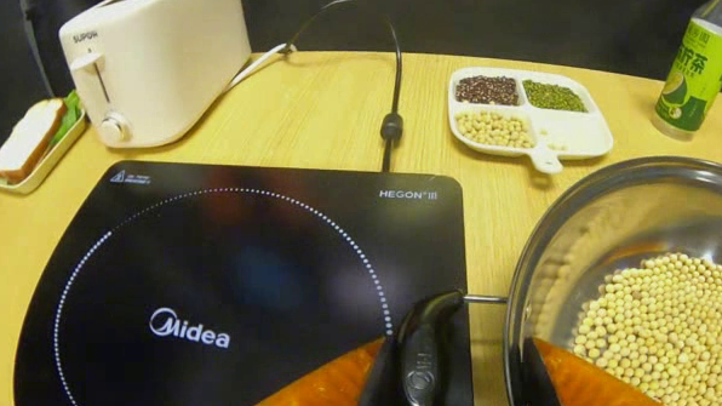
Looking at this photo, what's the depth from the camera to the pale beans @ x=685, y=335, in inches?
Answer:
5.8 inches
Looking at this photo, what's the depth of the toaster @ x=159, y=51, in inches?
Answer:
10.7 inches
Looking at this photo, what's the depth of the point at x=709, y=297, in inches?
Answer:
6.2 inches
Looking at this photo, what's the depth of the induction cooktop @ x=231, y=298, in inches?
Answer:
7.1 inches
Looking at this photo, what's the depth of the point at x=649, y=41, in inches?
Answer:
16.8 inches
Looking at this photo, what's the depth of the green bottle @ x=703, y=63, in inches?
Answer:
8.9 inches
